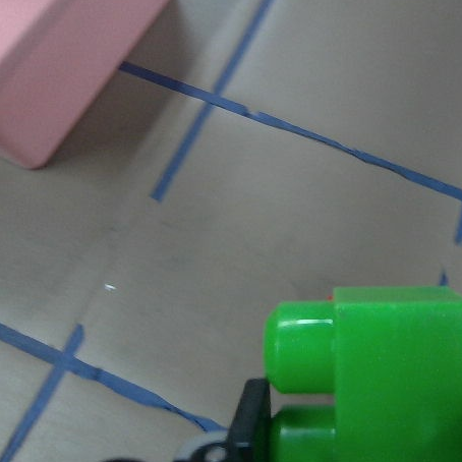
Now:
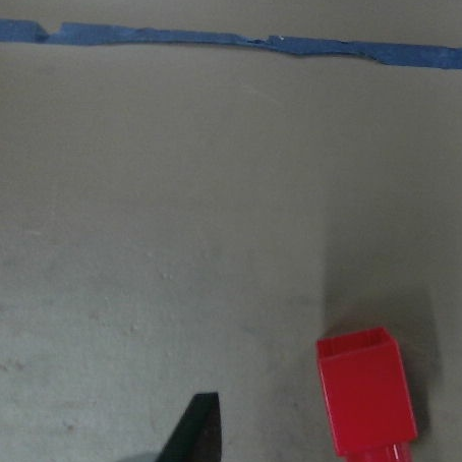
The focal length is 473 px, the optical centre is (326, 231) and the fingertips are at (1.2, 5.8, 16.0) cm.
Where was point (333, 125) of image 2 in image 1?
[373, 201]
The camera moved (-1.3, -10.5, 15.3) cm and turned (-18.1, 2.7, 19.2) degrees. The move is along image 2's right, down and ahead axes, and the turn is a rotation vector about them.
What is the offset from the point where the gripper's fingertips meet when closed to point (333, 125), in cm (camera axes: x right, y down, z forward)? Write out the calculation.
Same point in image 1: (373, 201)
Lens distortion: small
With the camera's turn undone = (373, 201) rotated by (18.1, -2.7, -19.2) degrees = (314, 34)
Parallax in y = 34 − 125 = -91 px
Pixels from centre = 34 − 231 = -197 px
Depth = (focal length × move down − pixels from centre × move ahead) / parallax = (473 × (-10.5) − (-197) × 15.3) / (-91) = (-4966.5 − (-3014.1)) / (-91) = -1952.4 / (-91) = 21.5 cm
Right of the camera = (x − centre x) × depth / focal length = (333 − 326) × 21.5 / 473 = 0.3 cm
Down from the camera = (y − centre y) × depth / focal length = (125 − 231) × 21.5 / 473 = -4.8 cm
From the fingertips = (right, down, depth) − fingertips = (0.3, -4.8, 21.5) − (1.2, 5.8, 16.0) = (-0.9, -10.6, 5.5) cm
Between the fingers? no
